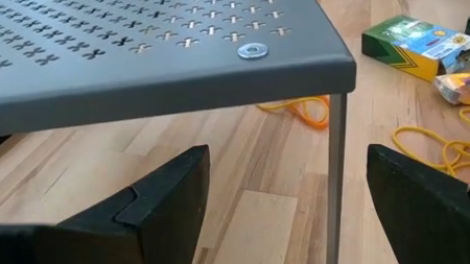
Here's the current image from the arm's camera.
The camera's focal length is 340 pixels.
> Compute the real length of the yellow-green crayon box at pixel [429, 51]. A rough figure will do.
That's around 4in.
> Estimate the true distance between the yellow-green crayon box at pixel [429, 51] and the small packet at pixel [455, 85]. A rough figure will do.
roughly 2in
